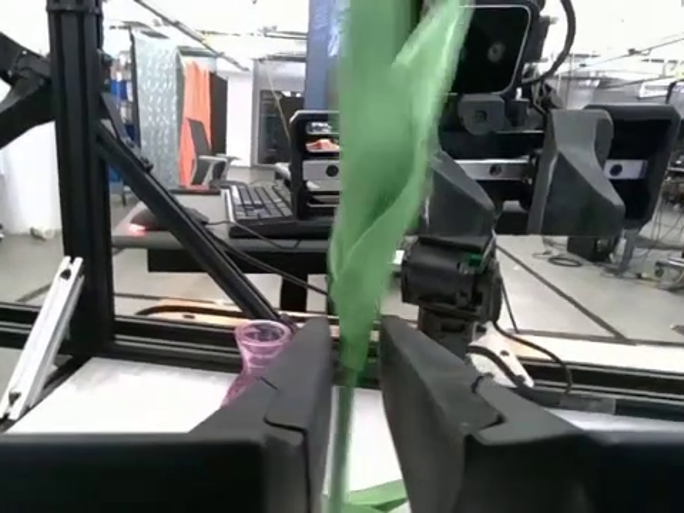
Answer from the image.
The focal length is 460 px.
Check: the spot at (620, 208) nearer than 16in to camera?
yep

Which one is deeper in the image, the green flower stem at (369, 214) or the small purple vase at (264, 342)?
the small purple vase

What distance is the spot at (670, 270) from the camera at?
4024mm.

